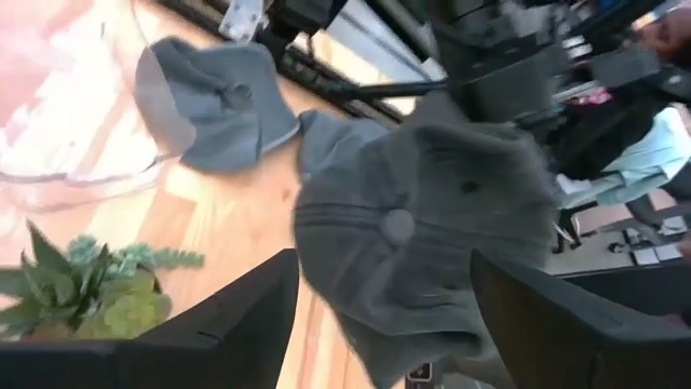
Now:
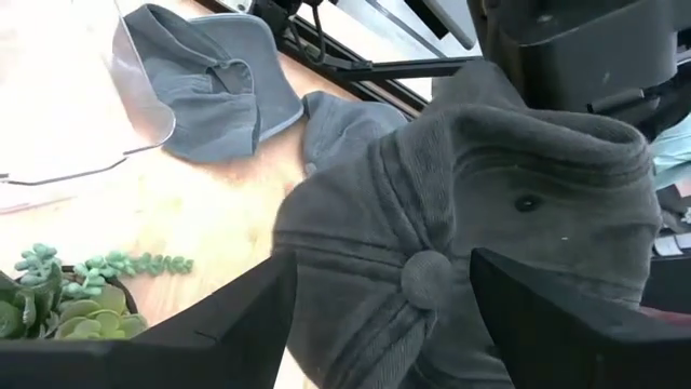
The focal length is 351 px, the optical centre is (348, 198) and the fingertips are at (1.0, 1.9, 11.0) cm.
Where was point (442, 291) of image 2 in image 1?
[406, 233]
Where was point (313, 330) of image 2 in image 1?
[324, 266]
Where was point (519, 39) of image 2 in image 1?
[461, 79]
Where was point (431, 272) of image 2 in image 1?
[399, 222]
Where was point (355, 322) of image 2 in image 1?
[350, 257]
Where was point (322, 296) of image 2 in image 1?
[328, 243]
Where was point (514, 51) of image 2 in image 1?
[459, 86]
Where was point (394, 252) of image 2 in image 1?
[375, 210]
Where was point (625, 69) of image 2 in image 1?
[524, 99]
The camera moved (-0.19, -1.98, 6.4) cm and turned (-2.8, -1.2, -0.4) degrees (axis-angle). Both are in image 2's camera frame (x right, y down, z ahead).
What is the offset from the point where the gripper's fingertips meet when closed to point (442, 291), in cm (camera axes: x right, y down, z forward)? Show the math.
Same point in image 1: (406, 233)
Lens distortion: small
Without the rotation = (406, 233) rotated by (2.8, 1.2, 0.4) degrees = (413, 216)
Disparity in y = 216 - 291 = -75 px
Pixels from centre = 216 - 198 = 18 px
Depth = (focal length · move down - pixels from centre · move ahead) / disparity = (351 · (-1.98) - 18 · 6.4) / (-75) = (-694.98 - 115.2) / (-75) = -810.18 / (-75) = 10.8 cm
Right of the camera = (x - centre x) · depth / focal length = (442 - 348) · 10.8 / 351 = 2.9 cm
Down from the camera = (y - centre y) · depth / focal length = (291 - 198) · 10.8 / 351 = 2.9 cm
From the fingertips = (right, down, depth) - fingertips = (2.9, 2.9, 10.8) - (1.0, 1.9, 11.0) = (1.9, 1.0, -0.2) cm
If I closed now, would that point be between the fingertips? yes
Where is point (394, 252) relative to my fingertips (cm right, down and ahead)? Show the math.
Same point in image 1: (375, 210)
Lens distortion: small
Without the rotation = (375, 210) rotated by (2.8, 1.2, 0.4) degrees = (382, 193)
Disparity in y = 193 - 252 = -59 px
Pixels from centre = 193 - 198 = -5 px
Depth = (focal length · move down - pixels from centre · move ahead) / disparity = (351 · (-1.98) - (-5) · 6.4) / (-59) = (-694.98 - (-32)) / (-59) = -662.98 / (-59) = 11.2 cm
Right of the camera = (x - centre x) · depth / focal length = (394 - 348) · 11.2 / 351 = 1.5 cm
Down from the camera = (y - centre y) · depth / focal length = (252 - 198) · 11.2 / 351 = 1.7 cm
From the fingertips = (right, down, depth) - fingertips = (1.5, 1.7, 11.2) - (1.0, 1.9, 11.0) = (0.5, -0.2, 0.2) cm
If I closed now, would that point be between the fingertips? yes
